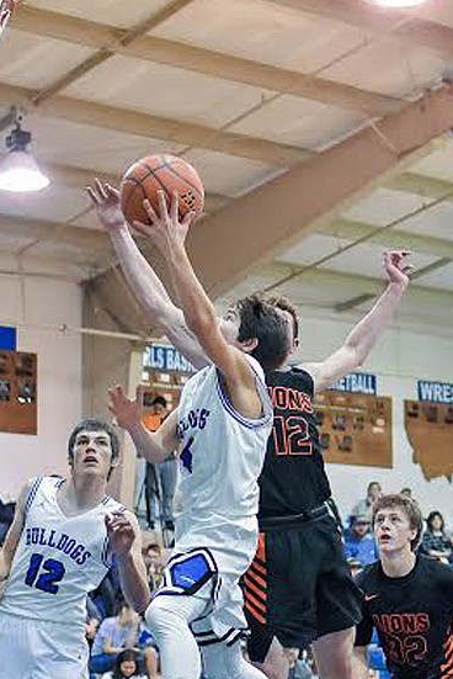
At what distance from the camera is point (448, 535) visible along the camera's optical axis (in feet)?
85.7

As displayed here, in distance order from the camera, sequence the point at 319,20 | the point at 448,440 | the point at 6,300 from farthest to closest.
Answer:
1. the point at 448,440
2. the point at 6,300
3. the point at 319,20

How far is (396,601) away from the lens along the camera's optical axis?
312 inches

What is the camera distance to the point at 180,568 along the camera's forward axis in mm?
5848

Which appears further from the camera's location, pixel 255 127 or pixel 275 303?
pixel 255 127

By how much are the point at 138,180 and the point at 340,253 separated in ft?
62.0

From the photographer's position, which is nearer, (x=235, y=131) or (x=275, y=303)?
(x=275, y=303)

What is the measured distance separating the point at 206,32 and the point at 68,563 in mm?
12291

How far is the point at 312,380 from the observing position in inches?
275

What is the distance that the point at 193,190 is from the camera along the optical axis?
6.48 meters

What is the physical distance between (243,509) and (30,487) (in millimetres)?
1283

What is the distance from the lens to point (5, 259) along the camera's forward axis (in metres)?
23.6

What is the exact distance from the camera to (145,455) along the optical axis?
20.4ft

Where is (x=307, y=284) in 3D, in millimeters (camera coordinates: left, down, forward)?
(-1284, -879, 25921)

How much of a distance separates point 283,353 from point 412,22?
1224cm

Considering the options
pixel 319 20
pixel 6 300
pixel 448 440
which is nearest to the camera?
pixel 319 20

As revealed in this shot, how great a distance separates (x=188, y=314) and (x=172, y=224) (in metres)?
0.32

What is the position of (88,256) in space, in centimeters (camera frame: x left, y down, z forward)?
(204, -121, 2408)

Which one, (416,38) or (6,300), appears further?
(6,300)

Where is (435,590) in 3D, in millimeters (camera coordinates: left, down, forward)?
(-1023, 1230, 7900)

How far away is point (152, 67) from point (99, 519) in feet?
41.8

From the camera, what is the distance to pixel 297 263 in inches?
999

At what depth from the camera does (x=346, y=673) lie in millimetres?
6873
